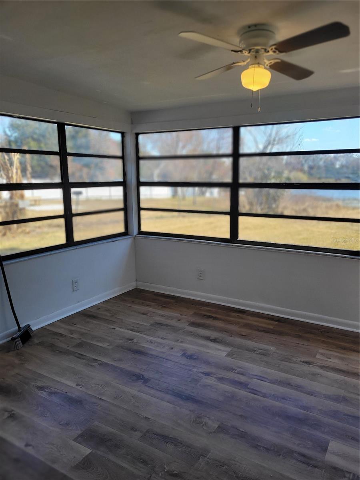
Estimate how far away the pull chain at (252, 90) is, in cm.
199.8
